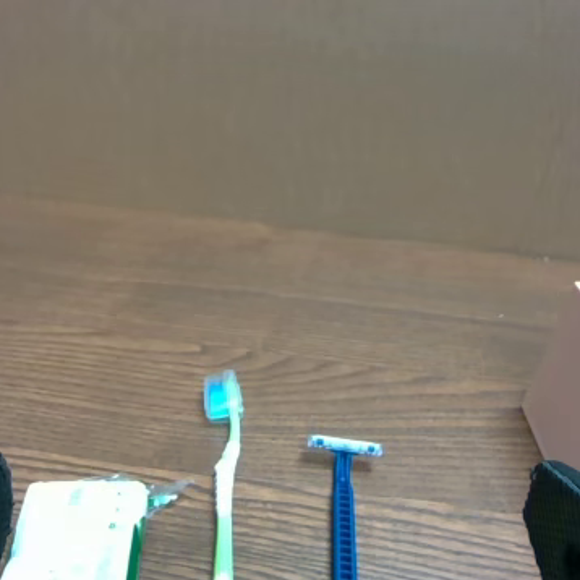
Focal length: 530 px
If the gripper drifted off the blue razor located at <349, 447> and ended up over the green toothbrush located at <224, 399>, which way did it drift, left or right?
left

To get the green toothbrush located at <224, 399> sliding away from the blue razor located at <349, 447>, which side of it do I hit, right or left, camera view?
right

